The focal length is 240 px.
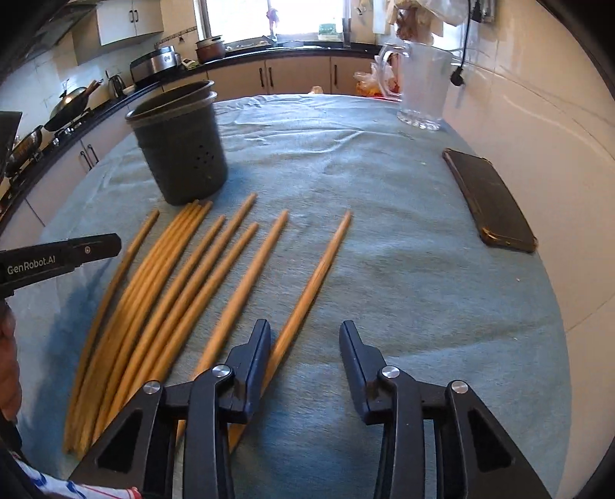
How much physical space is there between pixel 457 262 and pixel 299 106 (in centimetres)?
36.6

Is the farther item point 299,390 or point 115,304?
point 115,304

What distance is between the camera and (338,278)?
5.92 inches

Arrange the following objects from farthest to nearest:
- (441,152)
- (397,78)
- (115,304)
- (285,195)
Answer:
(397,78)
(441,152)
(285,195)
(115,304)

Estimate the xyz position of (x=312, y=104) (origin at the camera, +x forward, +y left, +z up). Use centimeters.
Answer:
(35.7, -1.6, 29.3)

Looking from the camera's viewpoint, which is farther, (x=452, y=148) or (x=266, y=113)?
(x=266, y=113)

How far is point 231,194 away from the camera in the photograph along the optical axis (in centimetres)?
20.6

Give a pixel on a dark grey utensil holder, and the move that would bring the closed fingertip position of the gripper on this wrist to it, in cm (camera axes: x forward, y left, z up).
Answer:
(179, 148), offset (2.6, 10.2, 13.2)

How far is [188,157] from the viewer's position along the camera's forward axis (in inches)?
6.60

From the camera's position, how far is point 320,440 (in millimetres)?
94

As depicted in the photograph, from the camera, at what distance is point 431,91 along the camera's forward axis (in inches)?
10.10

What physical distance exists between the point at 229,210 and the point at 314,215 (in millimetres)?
74

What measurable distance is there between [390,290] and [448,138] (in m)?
0.32

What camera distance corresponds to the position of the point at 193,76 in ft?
3.28

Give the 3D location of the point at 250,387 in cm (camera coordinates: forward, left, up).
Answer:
(7.3, 1.9, -4.3)

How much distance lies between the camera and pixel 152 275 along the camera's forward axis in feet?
0.49

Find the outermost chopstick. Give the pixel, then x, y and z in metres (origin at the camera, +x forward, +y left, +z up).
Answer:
(314,276), at (0.150, -0.007, -0.007)

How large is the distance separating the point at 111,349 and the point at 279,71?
1470 mm

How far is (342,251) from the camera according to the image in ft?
0.53
